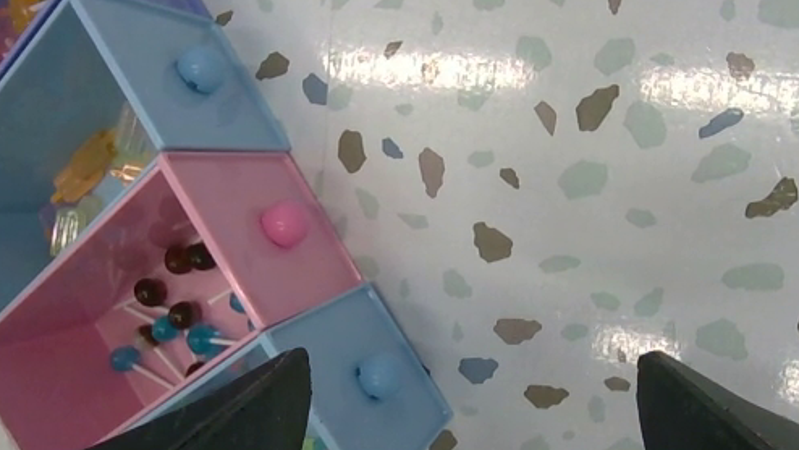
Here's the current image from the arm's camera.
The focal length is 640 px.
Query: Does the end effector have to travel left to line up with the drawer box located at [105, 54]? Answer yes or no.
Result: yes
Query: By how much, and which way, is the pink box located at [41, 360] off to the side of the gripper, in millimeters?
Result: For the fingers to line up with the pink box located at [41, 360], the hand should shift 221 mm to the left.
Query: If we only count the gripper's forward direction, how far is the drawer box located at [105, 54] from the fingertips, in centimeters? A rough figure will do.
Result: Along the gripper's pointing direction, the drawer box located at [105, 54] lies ahead of the fingertips by 13 cm.
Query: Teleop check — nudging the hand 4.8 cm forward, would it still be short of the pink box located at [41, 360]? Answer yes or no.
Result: yes
